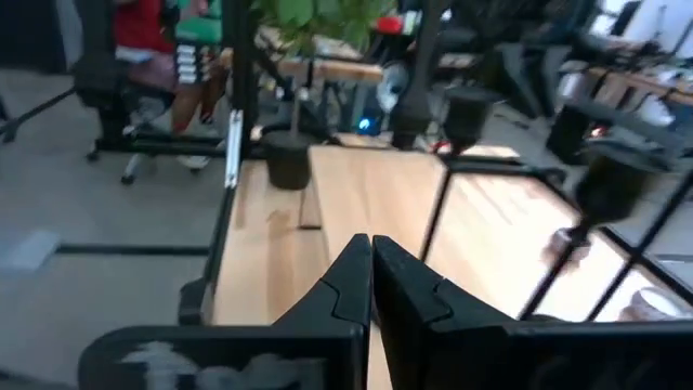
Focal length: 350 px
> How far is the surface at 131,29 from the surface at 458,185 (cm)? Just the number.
173.2
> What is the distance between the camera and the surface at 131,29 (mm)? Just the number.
1667
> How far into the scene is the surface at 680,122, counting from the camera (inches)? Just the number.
113.6
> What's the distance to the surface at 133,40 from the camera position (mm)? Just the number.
1698
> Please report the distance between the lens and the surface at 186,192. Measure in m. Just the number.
2.062
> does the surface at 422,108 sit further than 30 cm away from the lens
yep
